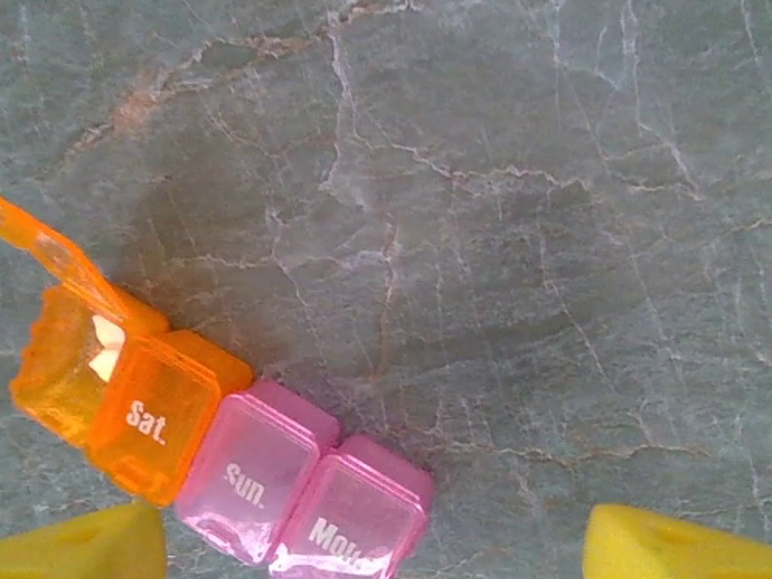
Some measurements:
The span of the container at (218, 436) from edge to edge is 1.1 inches.
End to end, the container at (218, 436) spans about 1.7 inches.
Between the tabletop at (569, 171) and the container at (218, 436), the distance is 4.2 inches.
